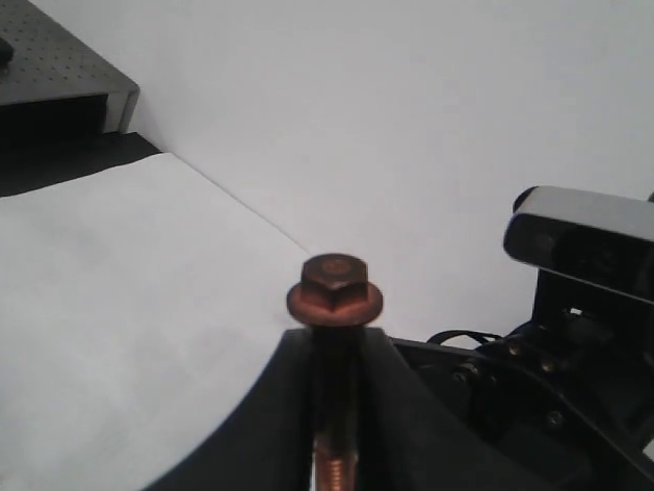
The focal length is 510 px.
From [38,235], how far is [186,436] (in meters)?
0.273

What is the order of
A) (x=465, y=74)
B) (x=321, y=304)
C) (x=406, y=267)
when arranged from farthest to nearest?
(x=406, y=267)
(x=465, y=74)
(x=321, y=304)

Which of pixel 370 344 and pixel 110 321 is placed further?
pixel 110 321

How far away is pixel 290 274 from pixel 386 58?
1.003ft

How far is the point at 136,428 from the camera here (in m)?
0.453

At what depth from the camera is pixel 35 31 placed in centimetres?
75.6

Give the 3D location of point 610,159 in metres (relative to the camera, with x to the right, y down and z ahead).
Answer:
(0.295, -0.090, 0.536)

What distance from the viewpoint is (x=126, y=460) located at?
429 mm

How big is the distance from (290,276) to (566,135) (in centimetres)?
37.7

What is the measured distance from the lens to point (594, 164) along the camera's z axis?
54.4cm

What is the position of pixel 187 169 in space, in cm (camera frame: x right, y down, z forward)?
(-21.3, -11.7, 78.2)

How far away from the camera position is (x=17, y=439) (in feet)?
1.315

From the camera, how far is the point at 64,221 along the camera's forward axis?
590mm

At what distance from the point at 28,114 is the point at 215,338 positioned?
0.370m

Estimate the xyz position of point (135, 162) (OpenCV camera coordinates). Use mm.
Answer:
(-275, -119, 738)

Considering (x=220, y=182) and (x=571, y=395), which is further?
(x=220, y=182)

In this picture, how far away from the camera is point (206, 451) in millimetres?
72

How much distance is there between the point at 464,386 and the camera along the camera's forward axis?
0.175m

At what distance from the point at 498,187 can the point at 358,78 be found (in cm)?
21.3

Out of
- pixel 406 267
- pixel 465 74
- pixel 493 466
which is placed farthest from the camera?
pixel 406 267

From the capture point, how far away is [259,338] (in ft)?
1.958

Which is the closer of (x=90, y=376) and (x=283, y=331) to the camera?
(x=90, y=376)

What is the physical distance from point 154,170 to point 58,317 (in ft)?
0.999
